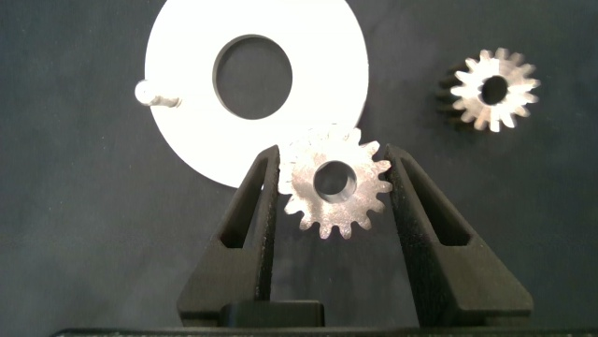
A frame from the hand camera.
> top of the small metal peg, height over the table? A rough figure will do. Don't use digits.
Four centimetres
